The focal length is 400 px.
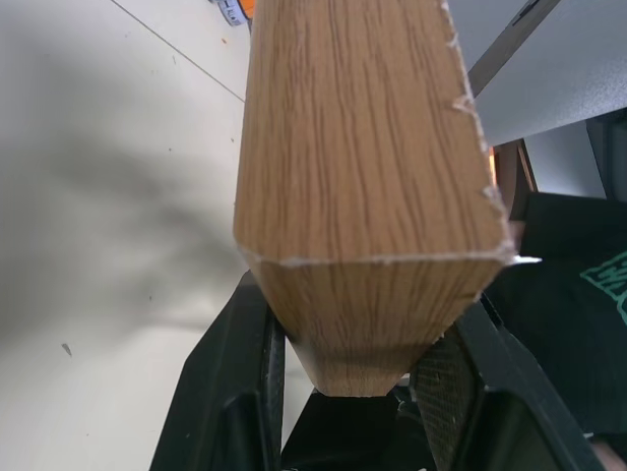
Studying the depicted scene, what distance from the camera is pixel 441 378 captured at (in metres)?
0.07

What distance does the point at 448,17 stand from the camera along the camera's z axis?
0.217ft

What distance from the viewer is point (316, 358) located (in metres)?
0.08

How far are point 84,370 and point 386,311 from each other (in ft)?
0.63

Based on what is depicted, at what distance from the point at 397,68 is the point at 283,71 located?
18 millimetres

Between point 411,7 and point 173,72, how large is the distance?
33.7 cm

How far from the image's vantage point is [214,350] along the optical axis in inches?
2.67

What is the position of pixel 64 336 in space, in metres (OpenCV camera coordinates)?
(-0.120, 0.049, 0.190)

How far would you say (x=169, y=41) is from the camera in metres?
0.36

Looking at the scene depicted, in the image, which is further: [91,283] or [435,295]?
[91,283]

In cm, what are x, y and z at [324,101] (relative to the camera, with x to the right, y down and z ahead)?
(0.2, -2.0, 6.0)

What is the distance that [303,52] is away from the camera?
6.4 cm

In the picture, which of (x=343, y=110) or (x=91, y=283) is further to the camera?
(x=91, y=283)

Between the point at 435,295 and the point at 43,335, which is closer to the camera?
the point at 435,295

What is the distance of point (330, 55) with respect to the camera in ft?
0.21

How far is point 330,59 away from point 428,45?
0.02 meters

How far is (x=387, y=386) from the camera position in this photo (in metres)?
0.11

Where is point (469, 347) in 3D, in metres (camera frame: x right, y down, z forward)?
(0.026, 0.018, 0.066)

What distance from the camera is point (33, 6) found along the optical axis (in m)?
0.22
